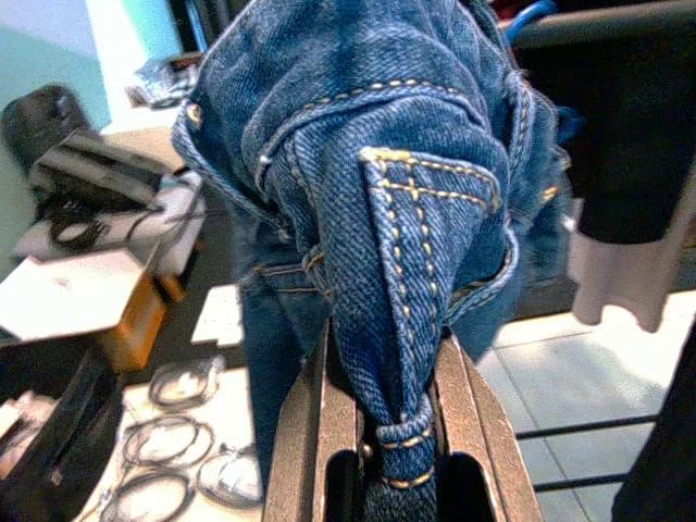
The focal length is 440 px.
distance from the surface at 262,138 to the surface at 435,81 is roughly 4 cm
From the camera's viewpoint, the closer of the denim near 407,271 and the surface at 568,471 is the denim near 407,271.
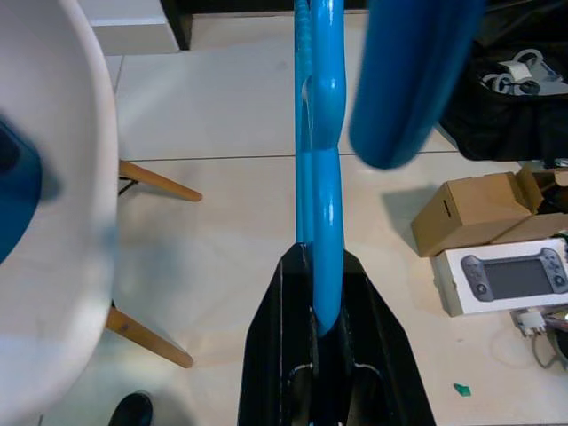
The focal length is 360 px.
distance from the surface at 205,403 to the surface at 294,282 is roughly 69 cm
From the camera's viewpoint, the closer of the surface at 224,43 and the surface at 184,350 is the surface at 184,350.
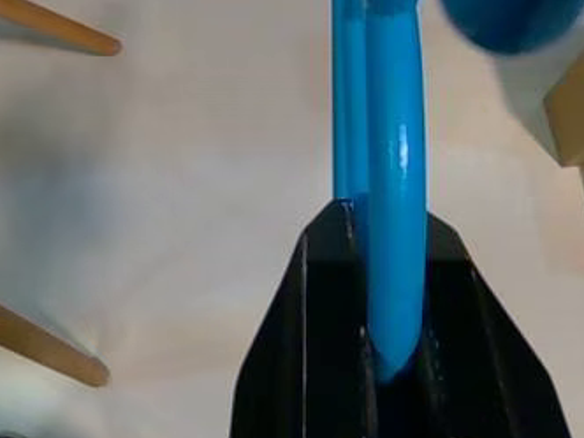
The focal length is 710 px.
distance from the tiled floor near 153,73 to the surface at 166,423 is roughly 36 cm
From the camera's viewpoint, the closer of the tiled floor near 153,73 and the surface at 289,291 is the surface at 289,291.
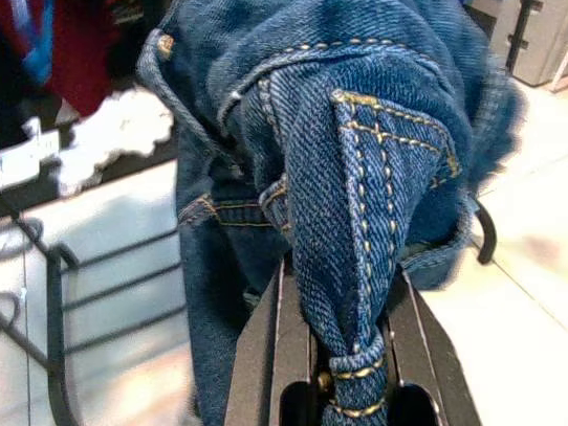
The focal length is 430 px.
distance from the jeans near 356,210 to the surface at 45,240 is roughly 139 cm
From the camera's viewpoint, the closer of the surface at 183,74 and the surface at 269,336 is the surface at 269,336.
